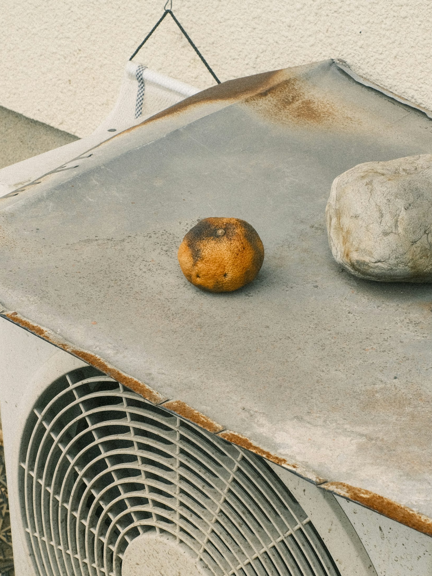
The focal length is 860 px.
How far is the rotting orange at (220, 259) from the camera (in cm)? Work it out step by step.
Edges: (178, 254), (263, 254)
Physical span ≈ 13.3 cm
Span in pixels = 263 − 178 = 85 px
Depth = focal length × physical span / span in pixels = 860 × 13.3 / 85 = 134.6 cm
